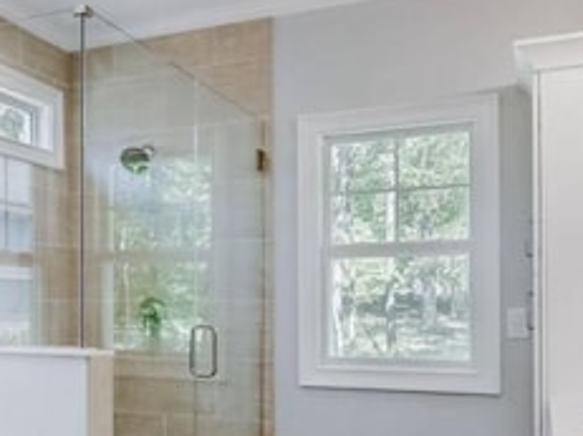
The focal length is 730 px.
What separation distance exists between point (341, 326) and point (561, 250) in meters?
1.15

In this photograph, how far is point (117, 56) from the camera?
3.31m

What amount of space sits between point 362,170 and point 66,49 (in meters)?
1.47

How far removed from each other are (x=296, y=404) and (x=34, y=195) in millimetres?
1610

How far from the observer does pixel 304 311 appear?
139 inches

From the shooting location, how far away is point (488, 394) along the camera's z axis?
129 inches

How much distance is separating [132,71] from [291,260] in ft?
3.80

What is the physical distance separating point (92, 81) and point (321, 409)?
185cm

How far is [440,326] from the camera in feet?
11.2

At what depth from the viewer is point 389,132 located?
3571 mm

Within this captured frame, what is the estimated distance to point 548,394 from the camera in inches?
102

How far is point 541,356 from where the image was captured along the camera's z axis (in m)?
2.69

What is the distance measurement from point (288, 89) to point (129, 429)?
1.81 meters

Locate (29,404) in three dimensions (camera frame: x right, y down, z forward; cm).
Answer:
(-79, 56, 203)

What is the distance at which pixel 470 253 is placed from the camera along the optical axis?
3395 mm

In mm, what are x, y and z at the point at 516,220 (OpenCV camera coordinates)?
(930, 35, 3335)

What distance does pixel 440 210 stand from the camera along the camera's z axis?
3469 millimetres

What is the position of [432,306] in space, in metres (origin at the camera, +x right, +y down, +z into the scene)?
(0.62, 0.42, 3.43)
